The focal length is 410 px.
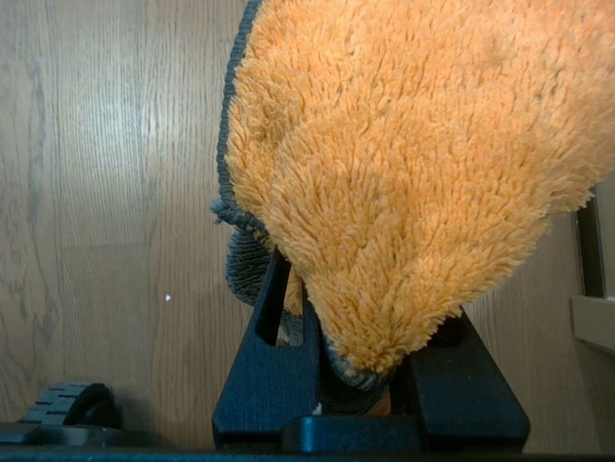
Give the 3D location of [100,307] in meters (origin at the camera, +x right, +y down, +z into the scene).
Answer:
(-0.312, 0.115, 0.616)

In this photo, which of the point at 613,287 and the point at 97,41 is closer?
the point at 613,287

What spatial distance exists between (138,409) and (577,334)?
2.144 ft

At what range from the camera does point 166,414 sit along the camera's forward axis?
1.981ft

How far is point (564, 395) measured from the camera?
59.1 cm

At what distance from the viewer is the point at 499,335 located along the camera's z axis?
0.600 metres

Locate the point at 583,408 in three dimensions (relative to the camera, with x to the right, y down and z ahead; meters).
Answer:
(0.405, 0.260, 0.589)

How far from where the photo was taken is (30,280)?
620 mm

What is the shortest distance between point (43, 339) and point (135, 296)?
15.4 cm

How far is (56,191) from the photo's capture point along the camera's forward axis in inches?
24.72

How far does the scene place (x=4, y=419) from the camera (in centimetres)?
60.8

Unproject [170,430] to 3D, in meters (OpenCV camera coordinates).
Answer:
(-0.204, 0.293, 0.602)

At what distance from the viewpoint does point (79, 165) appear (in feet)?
2.066

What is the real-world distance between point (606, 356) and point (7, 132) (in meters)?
0.970

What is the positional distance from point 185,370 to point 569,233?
0.606 meters

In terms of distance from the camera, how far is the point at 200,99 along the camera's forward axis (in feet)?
2.079

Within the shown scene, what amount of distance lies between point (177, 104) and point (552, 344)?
2.202 ft

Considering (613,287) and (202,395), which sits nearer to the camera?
(613,287)

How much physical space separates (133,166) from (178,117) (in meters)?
0.101

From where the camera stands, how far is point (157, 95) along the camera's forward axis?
0.635 metres
